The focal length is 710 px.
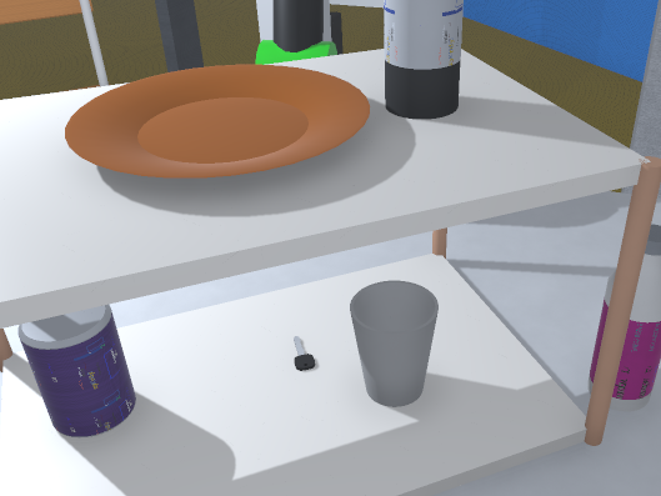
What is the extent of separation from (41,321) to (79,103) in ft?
0.608

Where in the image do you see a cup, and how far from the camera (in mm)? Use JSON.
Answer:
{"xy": [394, 351], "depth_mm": 607}

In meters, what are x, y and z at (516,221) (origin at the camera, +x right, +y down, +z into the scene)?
(0.255, -0.036, 0.958)

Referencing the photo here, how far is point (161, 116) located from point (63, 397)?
0.251 meters

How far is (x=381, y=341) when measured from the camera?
60.3 centimetres

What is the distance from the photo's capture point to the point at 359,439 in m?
0.624

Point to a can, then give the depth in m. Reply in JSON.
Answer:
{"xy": [80, 370], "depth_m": 0.606}

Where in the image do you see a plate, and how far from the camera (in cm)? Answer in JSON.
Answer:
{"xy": [216, 121], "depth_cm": 56.3}

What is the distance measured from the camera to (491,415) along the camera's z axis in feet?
2.091

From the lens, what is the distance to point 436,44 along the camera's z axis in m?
0.530

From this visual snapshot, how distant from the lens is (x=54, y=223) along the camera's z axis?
17.60 inches

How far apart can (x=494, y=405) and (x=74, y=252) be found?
1.318ft

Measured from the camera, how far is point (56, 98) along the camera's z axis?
633mm

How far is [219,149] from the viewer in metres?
0.519

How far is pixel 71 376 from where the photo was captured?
607 millimetres

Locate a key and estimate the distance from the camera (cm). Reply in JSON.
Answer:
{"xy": [303, 357], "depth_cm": 71.6}

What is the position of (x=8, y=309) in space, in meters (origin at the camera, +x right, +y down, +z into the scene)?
(-0.165, 0.032, 0.382)
